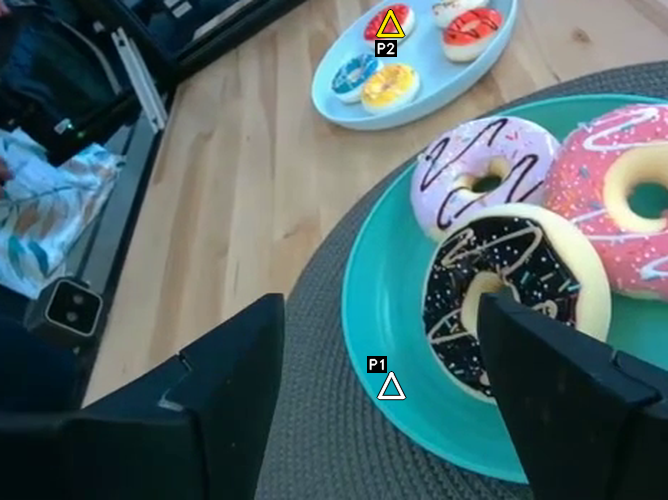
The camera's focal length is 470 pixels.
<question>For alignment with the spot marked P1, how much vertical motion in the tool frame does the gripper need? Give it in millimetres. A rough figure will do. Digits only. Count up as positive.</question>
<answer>-87</answer>
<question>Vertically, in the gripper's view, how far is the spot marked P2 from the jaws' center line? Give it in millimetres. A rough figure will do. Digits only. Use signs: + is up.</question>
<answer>91</answer>
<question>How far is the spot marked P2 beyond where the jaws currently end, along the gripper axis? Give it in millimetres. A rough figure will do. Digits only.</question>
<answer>377</answer>
